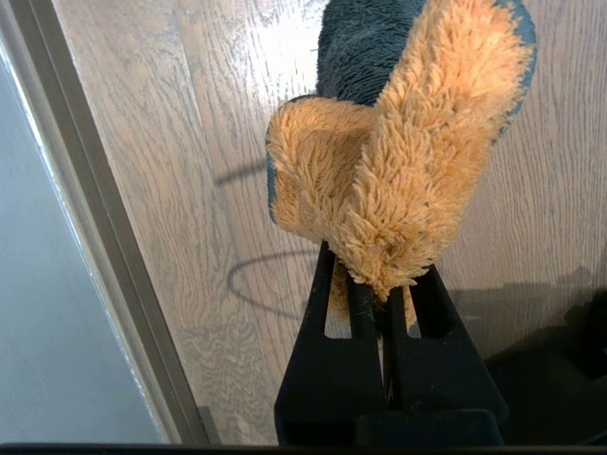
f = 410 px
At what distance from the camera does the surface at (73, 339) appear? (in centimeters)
About 46.4 centimeters
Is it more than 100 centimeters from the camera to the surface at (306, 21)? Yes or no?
No
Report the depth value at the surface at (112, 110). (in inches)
About 19.1 inches
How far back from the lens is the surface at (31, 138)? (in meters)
About 0.422 meters
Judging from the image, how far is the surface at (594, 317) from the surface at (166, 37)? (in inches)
About 24.5 inches
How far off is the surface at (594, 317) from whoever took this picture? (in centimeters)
About 52.1 centimeters
